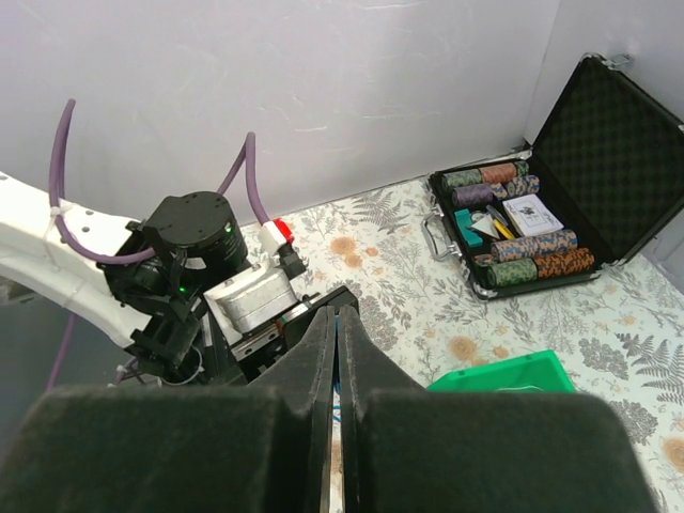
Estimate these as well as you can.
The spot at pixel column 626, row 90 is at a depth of 62.1 cm.
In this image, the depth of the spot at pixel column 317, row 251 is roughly 77.2 cm.
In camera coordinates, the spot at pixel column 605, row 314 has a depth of 64.7 cm.
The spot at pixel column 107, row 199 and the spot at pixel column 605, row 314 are 86.0 cm apart.
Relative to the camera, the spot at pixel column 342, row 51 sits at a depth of 68.2 cm.
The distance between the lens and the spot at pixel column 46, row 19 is 53.4 cm.
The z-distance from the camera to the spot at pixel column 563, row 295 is 67.4 cm.
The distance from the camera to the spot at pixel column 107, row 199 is 74.8 cm.
